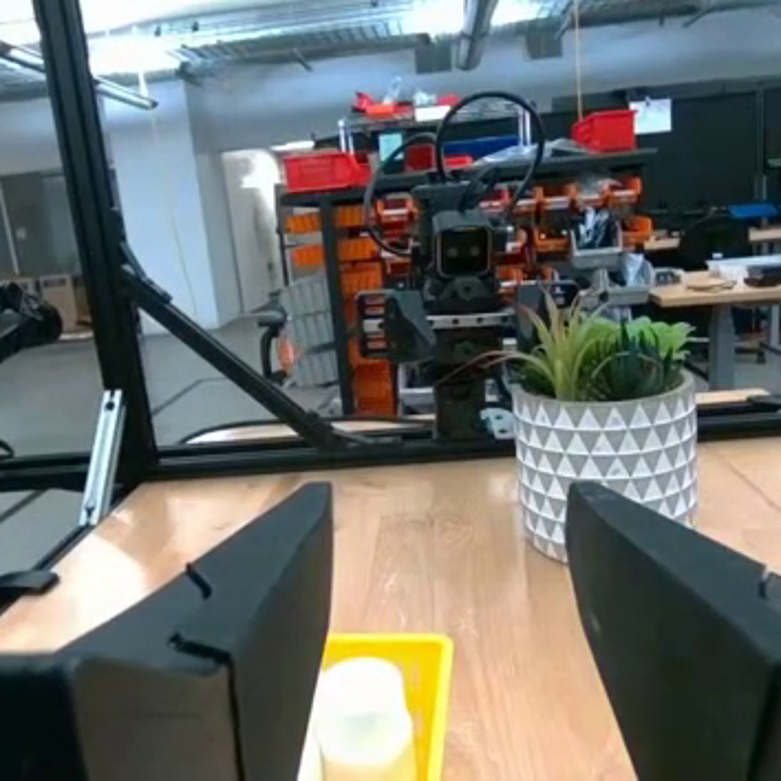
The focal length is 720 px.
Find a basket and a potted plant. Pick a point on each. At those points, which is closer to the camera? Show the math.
Basket: pixel (422, 651), depth ≈ 38.7 cm
Potted plant: pixel (603, 387), depth ≈ 49.2 cm
Compare the depths: 38.7 < 49.2
Closer: basket
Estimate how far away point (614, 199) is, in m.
2.099
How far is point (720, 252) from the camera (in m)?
3.186
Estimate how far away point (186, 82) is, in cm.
495.2
